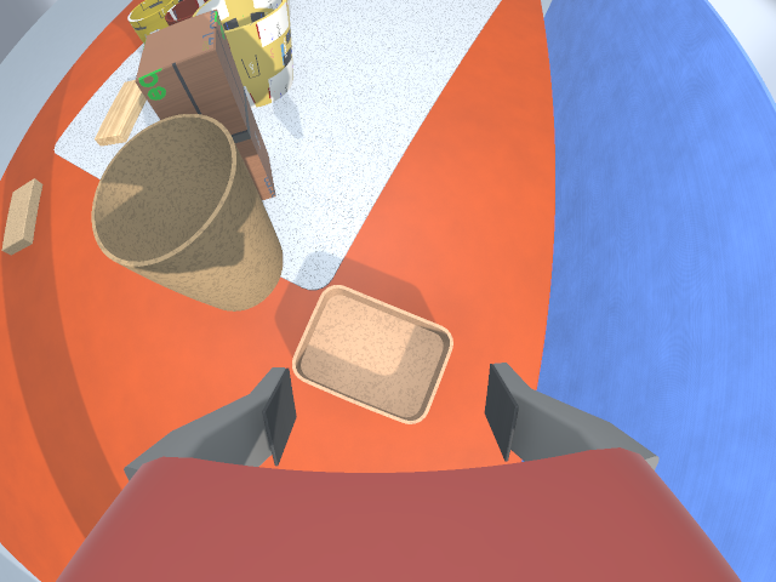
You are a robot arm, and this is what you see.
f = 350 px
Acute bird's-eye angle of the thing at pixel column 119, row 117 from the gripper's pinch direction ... 86°
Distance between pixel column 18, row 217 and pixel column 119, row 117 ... 0.160 m
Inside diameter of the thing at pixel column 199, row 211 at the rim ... 0.075 m
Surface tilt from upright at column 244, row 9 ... 3°
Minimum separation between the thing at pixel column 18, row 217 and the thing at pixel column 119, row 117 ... 0.097 m
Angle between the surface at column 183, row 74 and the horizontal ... 90°
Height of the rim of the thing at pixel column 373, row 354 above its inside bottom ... 0.019 m
